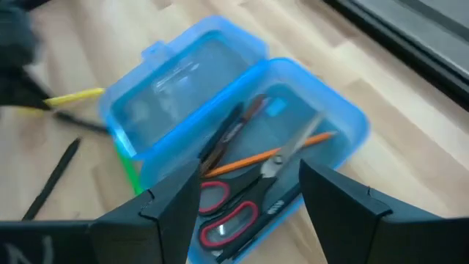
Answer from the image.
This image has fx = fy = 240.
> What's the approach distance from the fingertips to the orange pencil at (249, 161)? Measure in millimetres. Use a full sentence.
The orange pencil at (249, 161) lies ahead of the gripper tips, along the gripper axis, by 140 millimetres.
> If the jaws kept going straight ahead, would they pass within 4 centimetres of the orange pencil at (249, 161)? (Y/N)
N
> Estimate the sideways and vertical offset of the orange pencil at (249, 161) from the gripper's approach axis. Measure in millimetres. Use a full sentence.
The sideways and vertical offset from the gripper's axis to the orange pencil at (249, 161) is 7 millimetres right and 67 millimetres down.
